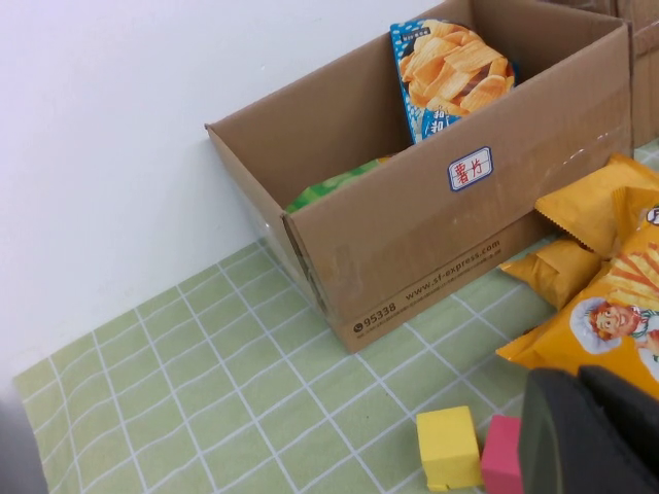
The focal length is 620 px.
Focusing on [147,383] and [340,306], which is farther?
[147,383]

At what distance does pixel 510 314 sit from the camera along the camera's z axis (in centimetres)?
49.5

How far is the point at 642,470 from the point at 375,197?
0.364m

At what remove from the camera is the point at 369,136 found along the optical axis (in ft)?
2.112

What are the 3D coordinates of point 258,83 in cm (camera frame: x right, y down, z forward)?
(-6.4, -16.6, 59.9)

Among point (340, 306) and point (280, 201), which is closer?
point (340, 306)

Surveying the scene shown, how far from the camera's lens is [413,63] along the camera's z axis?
1.856 ft

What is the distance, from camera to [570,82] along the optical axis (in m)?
0.464

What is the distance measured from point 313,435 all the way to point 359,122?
1.047 feet

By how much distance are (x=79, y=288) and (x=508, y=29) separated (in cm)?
48.1

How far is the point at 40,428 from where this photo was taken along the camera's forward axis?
0.581m

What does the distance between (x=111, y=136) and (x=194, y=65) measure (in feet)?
0.321

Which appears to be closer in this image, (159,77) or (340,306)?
(340,306)

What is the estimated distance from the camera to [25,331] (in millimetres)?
618

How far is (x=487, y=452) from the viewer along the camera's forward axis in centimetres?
37.5

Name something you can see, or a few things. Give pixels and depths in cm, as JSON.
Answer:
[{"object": "orange bag", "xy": [608, 320], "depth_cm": 34.9}]

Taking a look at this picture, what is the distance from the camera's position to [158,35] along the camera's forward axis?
53.9 centimetres

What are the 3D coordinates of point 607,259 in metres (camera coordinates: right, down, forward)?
(0.213, 0.003, 0.474)
